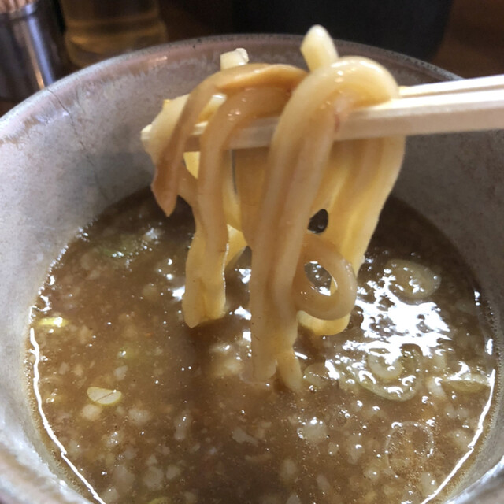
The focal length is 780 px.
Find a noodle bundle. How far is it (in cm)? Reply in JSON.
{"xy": [278, 190], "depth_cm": 18.2}
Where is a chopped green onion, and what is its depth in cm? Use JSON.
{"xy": [104, 395], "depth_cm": 21.9}
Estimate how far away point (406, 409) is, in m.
0.216
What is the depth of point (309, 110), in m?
0.173
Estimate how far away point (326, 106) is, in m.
0.173
